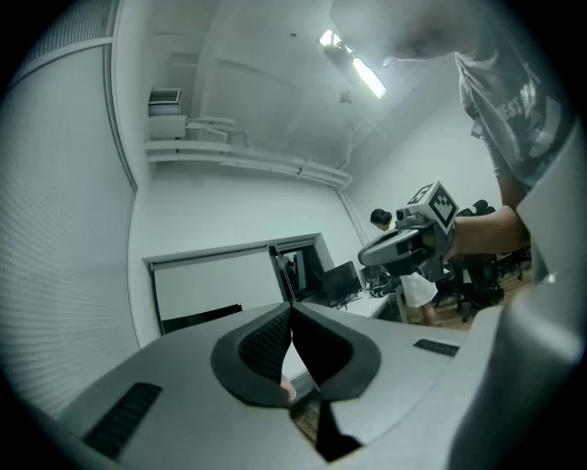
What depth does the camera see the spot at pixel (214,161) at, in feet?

4.8

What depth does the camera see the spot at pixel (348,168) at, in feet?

9.8

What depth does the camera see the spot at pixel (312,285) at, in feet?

6.3

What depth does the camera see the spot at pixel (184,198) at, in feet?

4.4

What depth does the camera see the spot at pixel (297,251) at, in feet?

6.8

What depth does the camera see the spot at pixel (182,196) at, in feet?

4.4

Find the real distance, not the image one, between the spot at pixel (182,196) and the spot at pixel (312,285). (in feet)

6.8

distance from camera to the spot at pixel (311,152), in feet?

9.0

